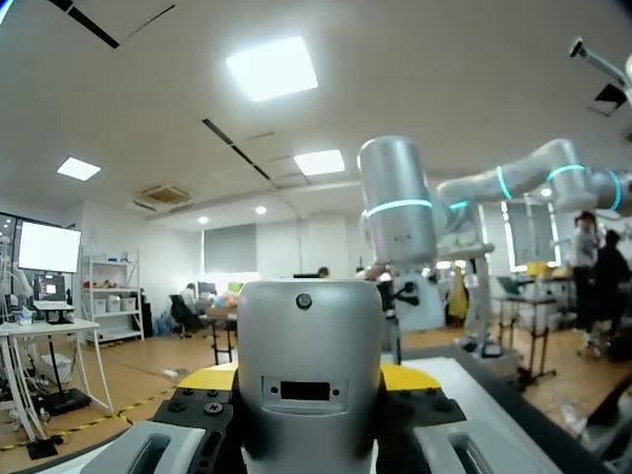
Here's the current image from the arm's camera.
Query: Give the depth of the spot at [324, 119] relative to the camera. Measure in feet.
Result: 8.2
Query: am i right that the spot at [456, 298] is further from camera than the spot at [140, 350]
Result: Yes
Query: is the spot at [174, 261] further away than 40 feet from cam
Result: No
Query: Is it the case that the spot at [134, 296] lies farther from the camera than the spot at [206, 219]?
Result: No
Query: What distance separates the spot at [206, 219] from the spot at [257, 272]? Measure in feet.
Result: 5.2
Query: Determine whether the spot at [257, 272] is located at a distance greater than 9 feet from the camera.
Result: Yes
